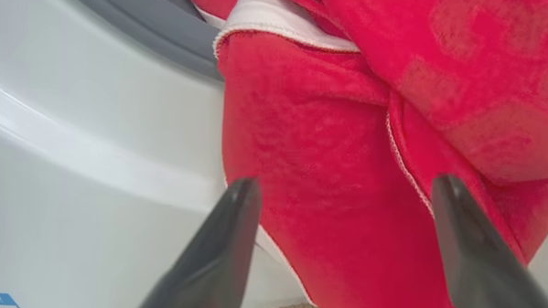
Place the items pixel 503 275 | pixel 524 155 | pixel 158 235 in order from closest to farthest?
pixel 503 275
pixel 524 155
pixel 158 235

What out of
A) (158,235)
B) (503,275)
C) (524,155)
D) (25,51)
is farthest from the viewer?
(158,235)

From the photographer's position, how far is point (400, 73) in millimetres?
180

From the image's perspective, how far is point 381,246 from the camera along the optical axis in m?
0.23

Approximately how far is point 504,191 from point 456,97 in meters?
0.05

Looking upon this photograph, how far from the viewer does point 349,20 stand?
0.18 metres

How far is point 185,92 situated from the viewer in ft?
0.76

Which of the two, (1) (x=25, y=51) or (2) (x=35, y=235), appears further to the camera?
(2) (x=35, y=235)

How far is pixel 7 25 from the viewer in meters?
0.21

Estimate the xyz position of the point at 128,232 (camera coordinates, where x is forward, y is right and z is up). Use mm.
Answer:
(287, -86, -46)

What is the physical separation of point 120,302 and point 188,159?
0.485 feet

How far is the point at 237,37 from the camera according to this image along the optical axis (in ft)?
0.62

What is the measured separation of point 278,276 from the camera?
1.030ft

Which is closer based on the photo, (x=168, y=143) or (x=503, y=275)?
(x=503, y=275)

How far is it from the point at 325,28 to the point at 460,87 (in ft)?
0.21

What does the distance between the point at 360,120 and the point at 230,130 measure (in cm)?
5.9

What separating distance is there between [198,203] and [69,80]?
3.71 inches

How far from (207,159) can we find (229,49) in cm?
8.5

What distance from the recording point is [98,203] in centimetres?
26.9

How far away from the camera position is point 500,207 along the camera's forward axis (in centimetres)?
19.5

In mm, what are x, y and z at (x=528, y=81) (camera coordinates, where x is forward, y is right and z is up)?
(171, 105, 30)

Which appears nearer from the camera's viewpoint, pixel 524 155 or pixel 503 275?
pixel 503 275

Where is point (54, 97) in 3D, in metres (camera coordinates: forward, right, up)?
(0.236, -0.108, 0.029)
